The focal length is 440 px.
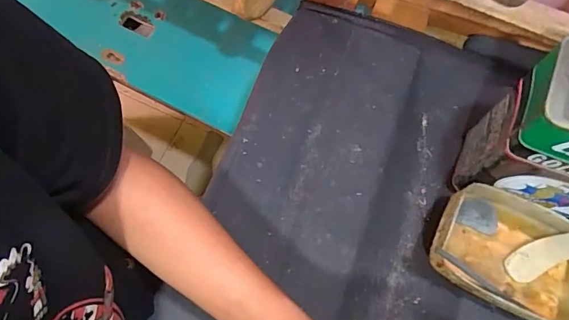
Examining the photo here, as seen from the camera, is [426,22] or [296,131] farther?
[426,22]

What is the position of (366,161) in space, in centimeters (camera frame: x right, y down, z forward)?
(11.6, 0.1, 64.8)

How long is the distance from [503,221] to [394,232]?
0.141 m

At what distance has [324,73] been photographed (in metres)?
0.688

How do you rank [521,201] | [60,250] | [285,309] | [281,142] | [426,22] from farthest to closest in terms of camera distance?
[426,22] > [281,142] > [521,201] > [285,309] > [60,250]

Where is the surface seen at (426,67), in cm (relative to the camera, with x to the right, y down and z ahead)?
(22.3, -14.7, 71.0)

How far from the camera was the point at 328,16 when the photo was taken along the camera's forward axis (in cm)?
72.5

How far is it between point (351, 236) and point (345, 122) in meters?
0.167

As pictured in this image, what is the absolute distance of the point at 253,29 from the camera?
1.027 meters

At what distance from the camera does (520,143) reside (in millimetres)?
474

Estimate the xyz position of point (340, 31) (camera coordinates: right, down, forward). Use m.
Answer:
(0.090, -0.209, 0.716)

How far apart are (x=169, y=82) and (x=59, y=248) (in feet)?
2.418

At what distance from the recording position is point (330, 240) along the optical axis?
60.5cm

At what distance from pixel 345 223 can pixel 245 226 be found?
136mm

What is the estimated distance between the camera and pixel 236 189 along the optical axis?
0.617 metres

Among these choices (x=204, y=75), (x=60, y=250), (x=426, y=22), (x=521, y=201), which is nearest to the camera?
(x=60, y=250)

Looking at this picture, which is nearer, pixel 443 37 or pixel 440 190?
pixel 440 190

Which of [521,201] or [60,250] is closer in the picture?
[60,250]

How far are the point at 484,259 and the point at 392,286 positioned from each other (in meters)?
0.123

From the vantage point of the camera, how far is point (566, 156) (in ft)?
1.488

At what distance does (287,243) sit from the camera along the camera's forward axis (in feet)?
1.965

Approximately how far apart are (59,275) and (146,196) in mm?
126

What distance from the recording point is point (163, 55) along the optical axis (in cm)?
101.0
